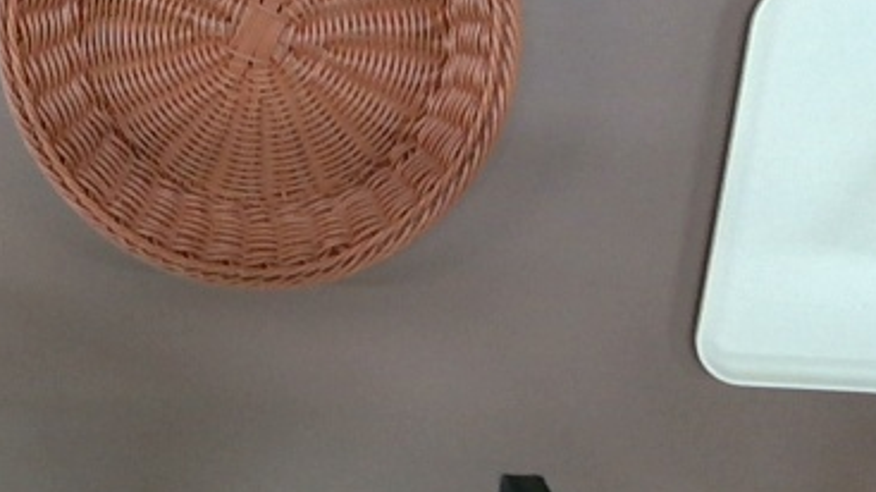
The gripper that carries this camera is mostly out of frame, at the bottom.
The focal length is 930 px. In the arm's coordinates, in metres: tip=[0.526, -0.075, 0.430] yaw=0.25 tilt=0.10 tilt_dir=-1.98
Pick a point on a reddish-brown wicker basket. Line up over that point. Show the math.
Reddish-brown wicker basket: at (254, 53)
Spot straight below the gripper: (321, 109)
Offset right in the image ≈ -0.041 m
Offset up in the image ≈ 0.034 m
Image right, in the arm's axes = (cos(yaw), sin(yaw)) = (cos(0.25), sin(0.25)) = (0.969, 0.247)
Image up, in the arm's axes = (-sin(yaw), cos(yaw)) = (-0.247, 0.969)
Move = offset right × image right + offset up × image up = -0.041 × (0.969, 0.247) + 0.034 × (-0.247, 0.969) = (-0.048, 0.023) m
Target = tip + move = (0.526, -0.075) + (-0.048, 0.023) = (0.478, -0.052) m
Length of the move = √((-0.048)² + 0.023²) = 0.053 m
Already lined up (within 0.02 m)? 0.053 ≥ 0.02, so no
